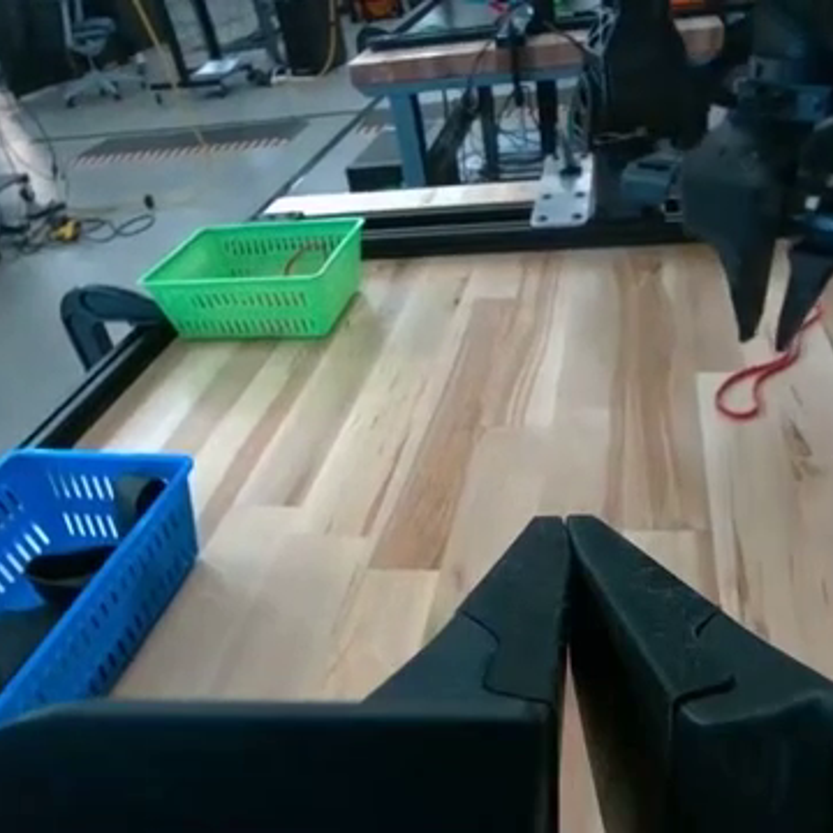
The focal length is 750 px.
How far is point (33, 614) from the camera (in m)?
0.337
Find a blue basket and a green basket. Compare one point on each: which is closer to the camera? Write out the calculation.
Blue basket: pixel (38, 505), depth ≈ 39.7 cm
Green basket: pixel (262, 281), depth ≈ 55.0 cm
Depths: 39.7 < 55.0
Closer: blue basket
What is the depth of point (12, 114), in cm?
376.1
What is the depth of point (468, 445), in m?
0.448
